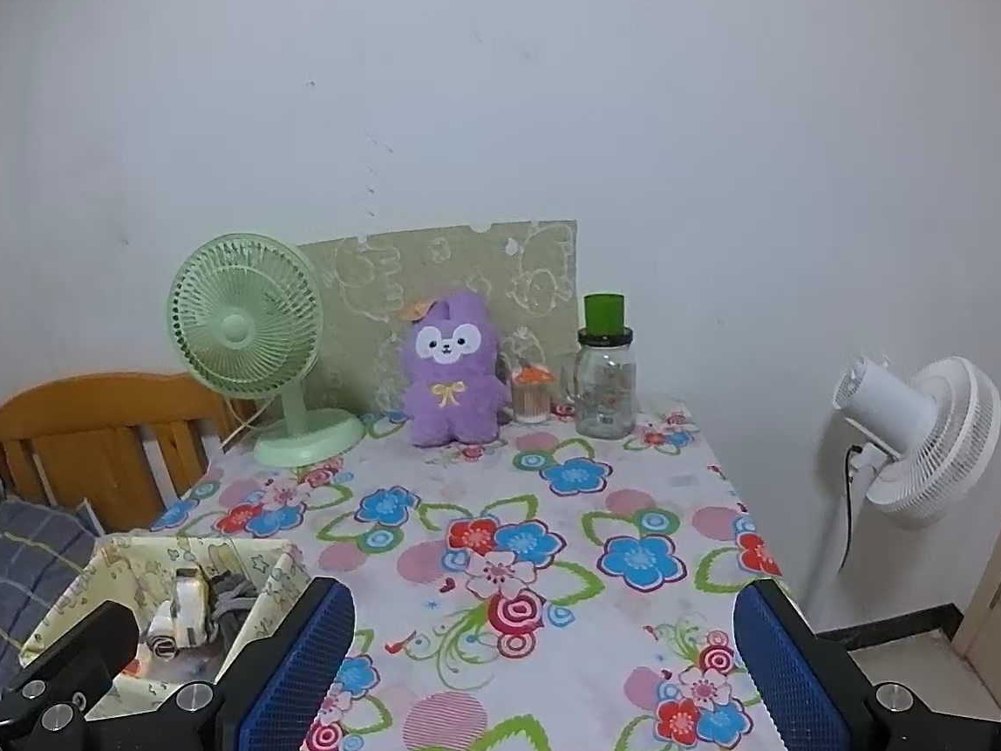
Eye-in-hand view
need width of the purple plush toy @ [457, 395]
I'd say 12.8 centimetres.
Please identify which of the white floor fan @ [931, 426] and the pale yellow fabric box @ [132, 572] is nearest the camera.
The pale yellow fabric box is closer.
